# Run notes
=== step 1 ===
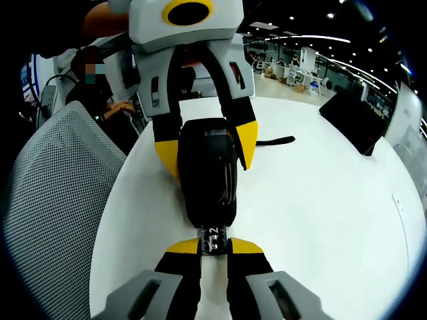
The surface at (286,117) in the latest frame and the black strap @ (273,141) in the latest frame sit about 0.129 meters from each other.
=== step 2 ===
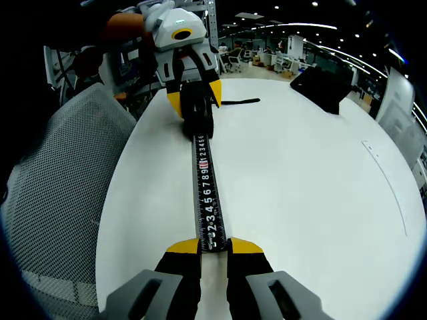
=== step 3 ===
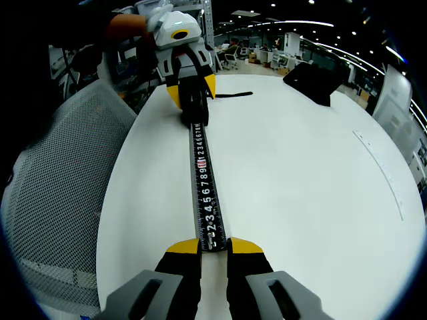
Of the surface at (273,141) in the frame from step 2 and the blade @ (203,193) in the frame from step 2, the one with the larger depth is the surface at (273,141) in the frame from step 2.
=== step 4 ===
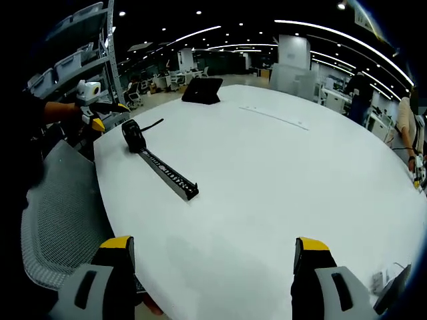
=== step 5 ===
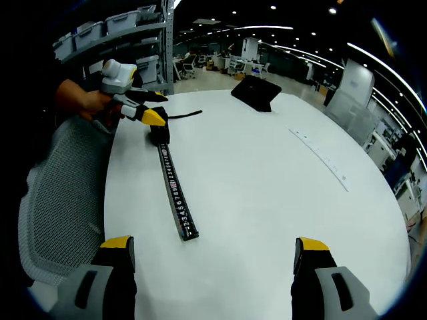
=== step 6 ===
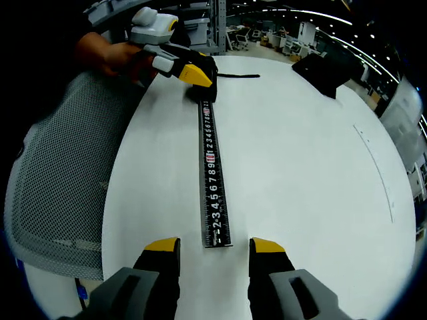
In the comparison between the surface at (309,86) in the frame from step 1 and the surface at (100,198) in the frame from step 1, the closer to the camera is the surface at (100,198) in the frame from step 1.
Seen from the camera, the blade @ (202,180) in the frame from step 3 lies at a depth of 0.161 meters.
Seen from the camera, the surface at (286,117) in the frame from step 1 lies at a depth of 0.309 meters.
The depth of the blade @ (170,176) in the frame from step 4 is 0.268 meters.
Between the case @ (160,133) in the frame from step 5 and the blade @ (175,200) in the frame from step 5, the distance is 0.182 meters.
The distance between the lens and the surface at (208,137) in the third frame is 0.228 meters.
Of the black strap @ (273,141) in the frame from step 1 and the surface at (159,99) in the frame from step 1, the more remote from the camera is the black strap @ (273,141) in the frame from step 1.
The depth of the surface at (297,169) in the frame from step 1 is 0.191 meters.
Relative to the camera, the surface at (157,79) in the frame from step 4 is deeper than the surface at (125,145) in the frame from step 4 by 3.530 meters.
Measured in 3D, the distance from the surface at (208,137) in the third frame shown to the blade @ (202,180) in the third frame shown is 0.094 meters.
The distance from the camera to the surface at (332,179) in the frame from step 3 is 0.161 meters.
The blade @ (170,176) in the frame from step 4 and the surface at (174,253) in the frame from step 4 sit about 0.148 meters from each other.
